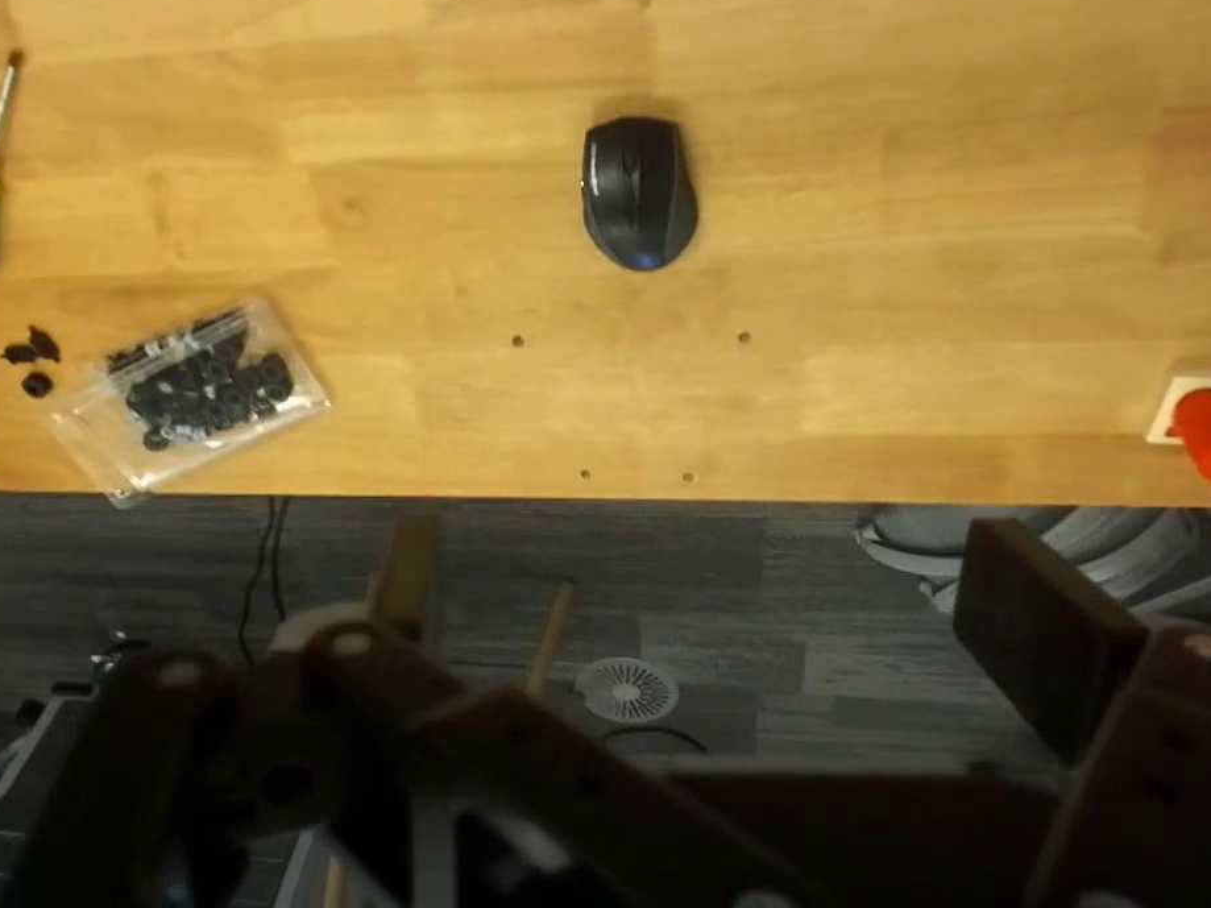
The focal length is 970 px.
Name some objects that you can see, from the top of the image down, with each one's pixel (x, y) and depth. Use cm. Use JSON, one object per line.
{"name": "black computer mouse", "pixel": [639, 203], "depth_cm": 59.3}
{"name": "clear plastic bag", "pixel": [160, 409], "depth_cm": 77.9}

